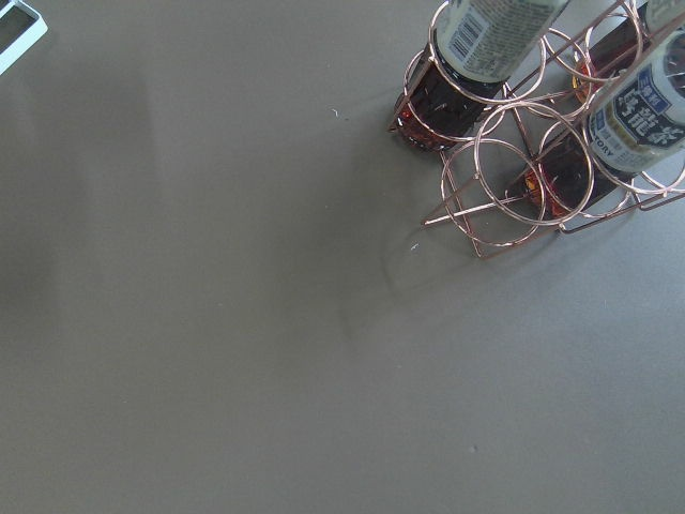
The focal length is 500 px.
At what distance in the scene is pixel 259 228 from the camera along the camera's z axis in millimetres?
409

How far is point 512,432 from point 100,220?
372 mm

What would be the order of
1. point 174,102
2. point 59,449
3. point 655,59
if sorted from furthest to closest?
point 174,102 → point 59,449 → point 655,59

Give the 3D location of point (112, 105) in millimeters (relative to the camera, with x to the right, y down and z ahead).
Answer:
(-188, -126, 407)

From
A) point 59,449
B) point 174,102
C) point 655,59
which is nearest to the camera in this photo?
point 655,59

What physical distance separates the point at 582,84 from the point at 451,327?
275 millimetres

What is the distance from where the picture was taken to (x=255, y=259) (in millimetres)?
402

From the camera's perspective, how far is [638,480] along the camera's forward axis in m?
0.425

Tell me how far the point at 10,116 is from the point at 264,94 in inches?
7.92

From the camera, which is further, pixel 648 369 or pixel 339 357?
pixel 648 369

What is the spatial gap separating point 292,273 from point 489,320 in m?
0.175

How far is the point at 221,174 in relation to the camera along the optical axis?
0.412 meters

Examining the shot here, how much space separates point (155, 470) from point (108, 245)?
0.557ft

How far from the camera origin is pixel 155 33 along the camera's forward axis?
42.9 cm

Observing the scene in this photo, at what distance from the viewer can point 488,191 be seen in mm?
323

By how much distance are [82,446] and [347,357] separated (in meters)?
0.200

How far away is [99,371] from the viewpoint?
1.184ft

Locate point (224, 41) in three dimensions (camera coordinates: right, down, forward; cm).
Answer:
(-10.5, -19.4, 44.0)

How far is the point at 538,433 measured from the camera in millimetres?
417

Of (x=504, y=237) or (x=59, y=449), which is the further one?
(x=504, y=237)

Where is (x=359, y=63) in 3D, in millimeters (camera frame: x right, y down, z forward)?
(15, -182, 463)

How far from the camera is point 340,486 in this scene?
14.80 inches
